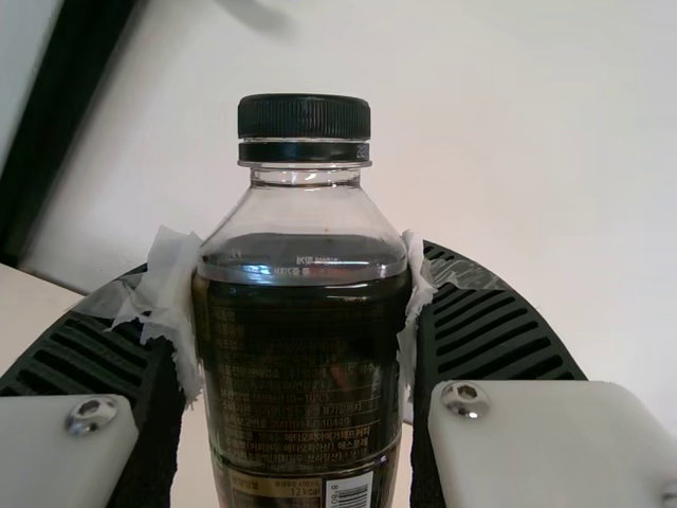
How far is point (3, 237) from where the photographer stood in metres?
0.403

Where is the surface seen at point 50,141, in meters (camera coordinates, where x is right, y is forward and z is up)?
(-0.265, 0.375, 0.097)

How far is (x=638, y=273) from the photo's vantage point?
492 millimetres

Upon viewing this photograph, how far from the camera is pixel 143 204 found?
43.1 cm

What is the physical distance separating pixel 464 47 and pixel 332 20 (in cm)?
11.2

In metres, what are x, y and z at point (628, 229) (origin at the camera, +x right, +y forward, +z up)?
(0.322, 0.453, 0.020)

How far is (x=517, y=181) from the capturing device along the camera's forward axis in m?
0.418

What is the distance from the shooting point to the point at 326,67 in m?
0.351

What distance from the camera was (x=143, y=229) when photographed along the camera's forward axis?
0.449 meters

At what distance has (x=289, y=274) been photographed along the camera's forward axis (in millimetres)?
90

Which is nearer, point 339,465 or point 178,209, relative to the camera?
point 339,465

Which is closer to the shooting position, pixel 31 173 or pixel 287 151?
pixel 287 151

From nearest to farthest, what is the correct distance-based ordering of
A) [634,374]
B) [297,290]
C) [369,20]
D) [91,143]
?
[297,290], [369,20], [91,143], [634,374]

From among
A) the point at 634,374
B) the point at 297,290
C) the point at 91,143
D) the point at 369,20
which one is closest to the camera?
the point at 297,290

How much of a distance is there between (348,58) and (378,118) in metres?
0.059

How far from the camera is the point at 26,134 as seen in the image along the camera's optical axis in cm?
37.5

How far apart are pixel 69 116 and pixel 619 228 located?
56.9 cm

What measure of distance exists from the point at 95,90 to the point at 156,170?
0.085m

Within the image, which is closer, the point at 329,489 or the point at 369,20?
the point at 329,489

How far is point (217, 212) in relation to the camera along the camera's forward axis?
0.439 m

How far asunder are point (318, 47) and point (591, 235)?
1.173ft

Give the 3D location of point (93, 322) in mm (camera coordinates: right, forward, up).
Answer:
(-54, 91, -17)

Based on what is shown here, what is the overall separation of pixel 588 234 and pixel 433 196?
0.618ft
